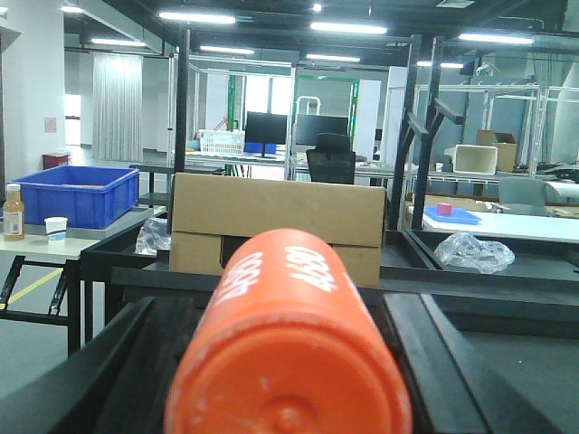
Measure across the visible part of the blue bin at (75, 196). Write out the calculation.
Real size: about 46.2 cm
Endpoints: (21, 195), (138, 199)
Size in the image = sqrt((138 - 21)^2 + (199 - 195)^2) = 117 px
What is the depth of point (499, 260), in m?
1.60
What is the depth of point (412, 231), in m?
1.69
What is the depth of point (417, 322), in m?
0.09
